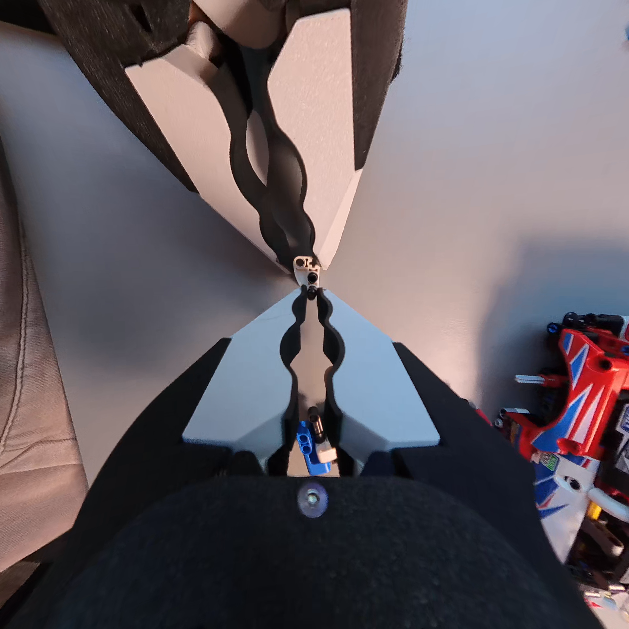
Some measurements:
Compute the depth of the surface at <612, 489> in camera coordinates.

14.1 cm

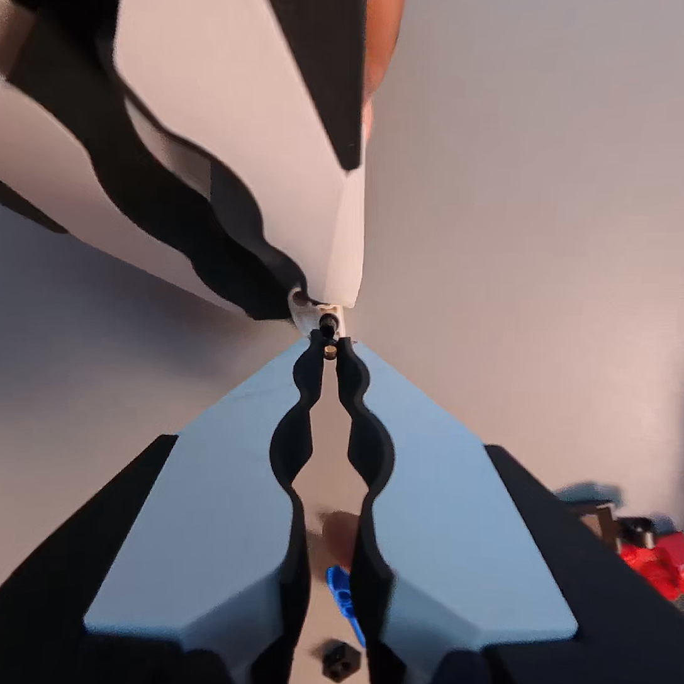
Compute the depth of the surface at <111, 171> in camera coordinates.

10.0 cm

